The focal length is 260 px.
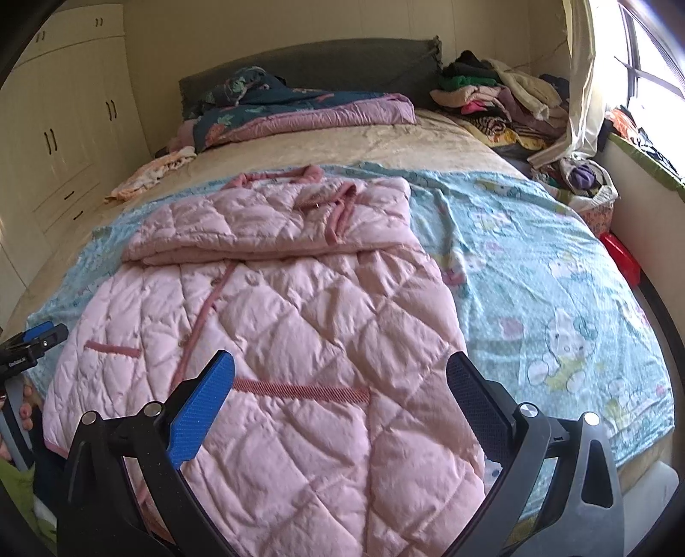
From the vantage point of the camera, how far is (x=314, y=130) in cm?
110.2

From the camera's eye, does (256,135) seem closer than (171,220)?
No

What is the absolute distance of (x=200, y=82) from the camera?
4.866 feet

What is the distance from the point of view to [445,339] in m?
0.21

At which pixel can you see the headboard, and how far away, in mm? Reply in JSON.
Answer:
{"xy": [343, 60], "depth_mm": 1430}

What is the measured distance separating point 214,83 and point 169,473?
2.40m

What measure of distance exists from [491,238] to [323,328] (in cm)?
31.1

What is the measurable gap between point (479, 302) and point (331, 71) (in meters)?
1.99

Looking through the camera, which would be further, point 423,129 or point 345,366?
point 423,129

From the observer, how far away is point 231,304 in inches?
10.54

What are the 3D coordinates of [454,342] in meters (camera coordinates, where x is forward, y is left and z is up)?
(0.209, -0.099, -0.053)

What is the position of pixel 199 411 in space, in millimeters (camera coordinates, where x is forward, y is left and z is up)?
(74, 50, -46)

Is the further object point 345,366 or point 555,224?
point 555,224

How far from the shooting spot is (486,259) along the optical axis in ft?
1.07

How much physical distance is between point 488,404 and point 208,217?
0.40 meters

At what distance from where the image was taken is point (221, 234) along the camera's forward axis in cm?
32.4

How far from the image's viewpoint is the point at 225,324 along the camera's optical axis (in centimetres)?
24.7

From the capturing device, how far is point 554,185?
1.00 metres
